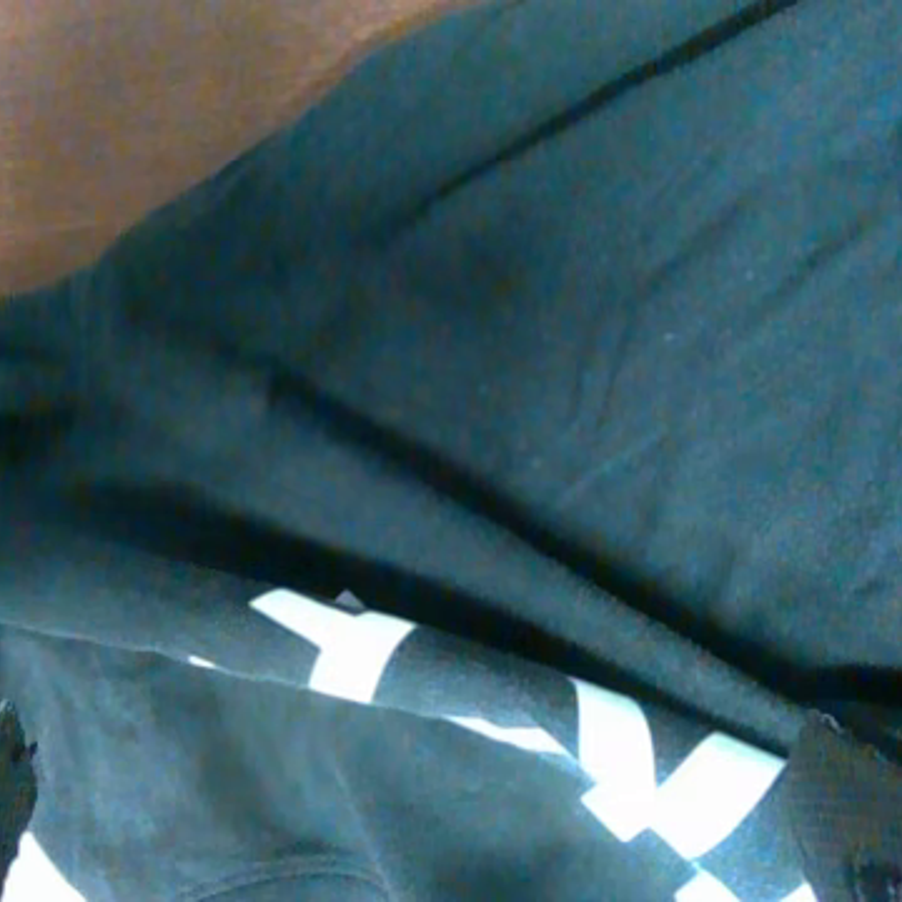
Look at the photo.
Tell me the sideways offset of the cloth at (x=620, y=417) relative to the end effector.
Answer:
right 5.3cm
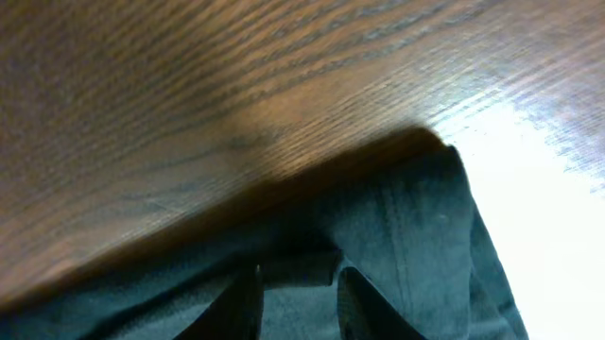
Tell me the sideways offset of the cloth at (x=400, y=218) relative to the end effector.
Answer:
right 3.3cm
